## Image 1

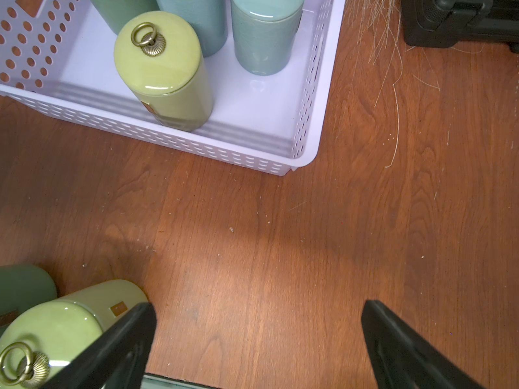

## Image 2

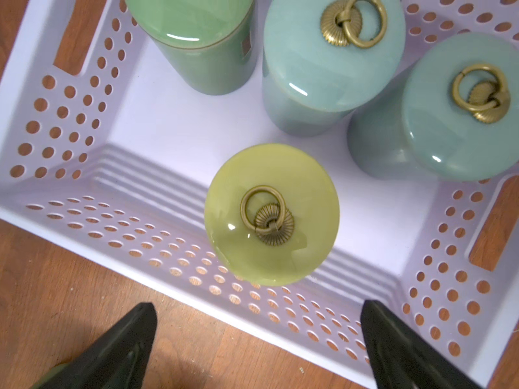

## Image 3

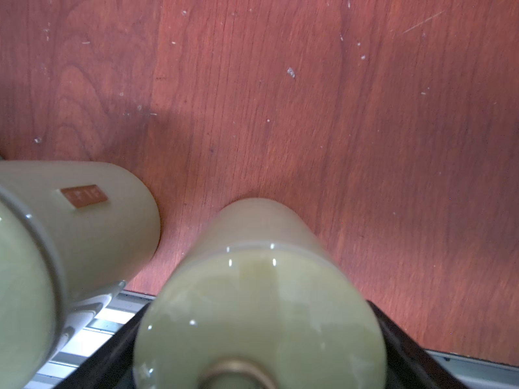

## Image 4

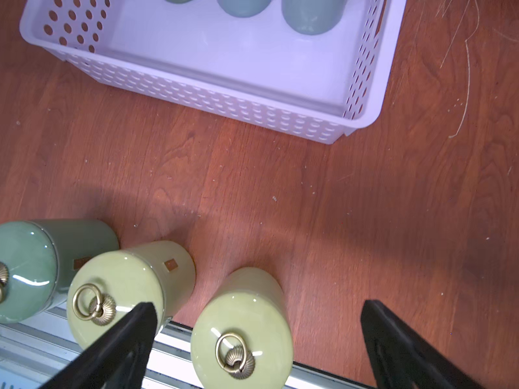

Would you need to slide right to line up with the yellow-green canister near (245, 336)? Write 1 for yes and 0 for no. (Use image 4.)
0

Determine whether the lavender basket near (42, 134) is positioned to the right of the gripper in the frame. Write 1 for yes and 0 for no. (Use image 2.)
0

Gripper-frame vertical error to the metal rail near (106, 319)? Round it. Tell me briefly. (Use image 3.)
Should be 2 inches down.

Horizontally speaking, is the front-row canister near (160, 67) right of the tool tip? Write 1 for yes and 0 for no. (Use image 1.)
0

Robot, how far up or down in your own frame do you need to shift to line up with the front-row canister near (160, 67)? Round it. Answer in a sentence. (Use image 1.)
Move 4 inches up.

